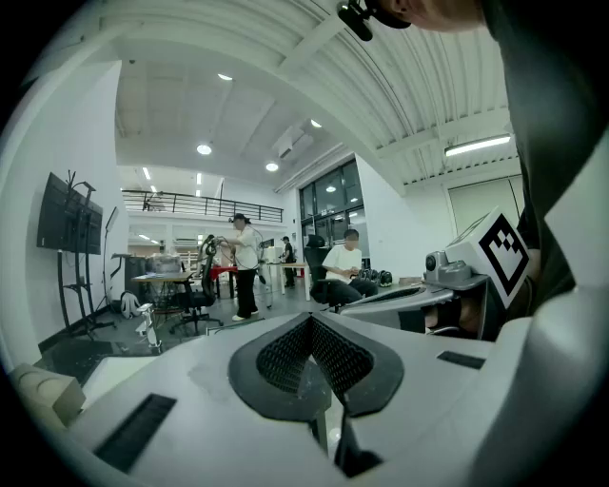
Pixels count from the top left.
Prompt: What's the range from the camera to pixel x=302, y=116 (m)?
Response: 3.85 m.

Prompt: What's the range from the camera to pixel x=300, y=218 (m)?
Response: 6.79 m.

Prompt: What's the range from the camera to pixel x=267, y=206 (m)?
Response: 6.92 m.

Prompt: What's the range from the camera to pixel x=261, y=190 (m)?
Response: 6.94 m.

